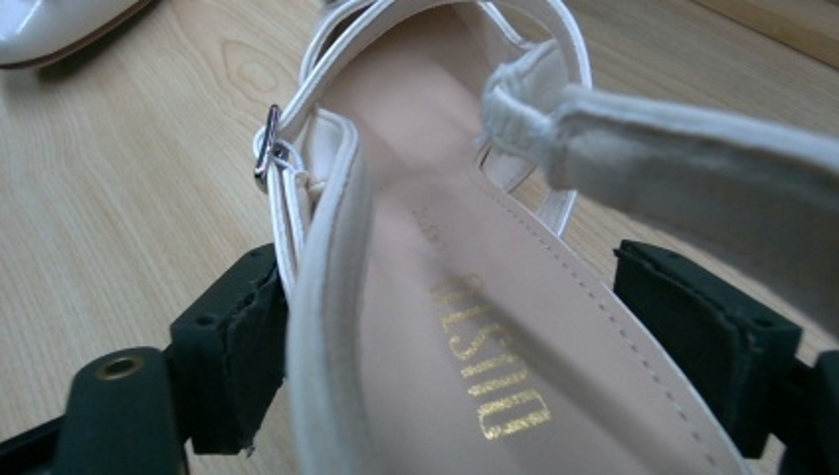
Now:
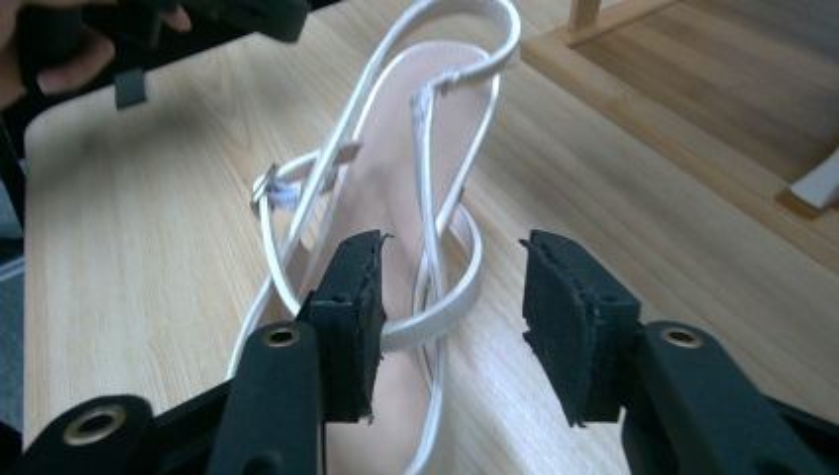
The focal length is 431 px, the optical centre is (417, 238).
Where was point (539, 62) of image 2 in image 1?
out of view
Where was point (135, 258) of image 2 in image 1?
out of view
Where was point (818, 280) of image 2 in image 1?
out of view
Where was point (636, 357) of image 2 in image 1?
on the gripper
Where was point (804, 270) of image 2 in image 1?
out of view
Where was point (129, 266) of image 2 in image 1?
out of view
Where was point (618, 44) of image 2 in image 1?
out of view
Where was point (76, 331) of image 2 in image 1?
out of view
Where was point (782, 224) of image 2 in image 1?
out of view
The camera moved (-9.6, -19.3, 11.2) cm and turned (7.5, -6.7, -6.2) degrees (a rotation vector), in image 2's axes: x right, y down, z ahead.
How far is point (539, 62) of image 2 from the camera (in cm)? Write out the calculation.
Same point in image 1: out of view, so can't triangulate
Depth by eye ~ 27.4 cm
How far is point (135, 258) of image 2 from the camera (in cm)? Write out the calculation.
Same point in image 1: out of view, so can't triangulate
Depth by eye ~ 21.4 cm
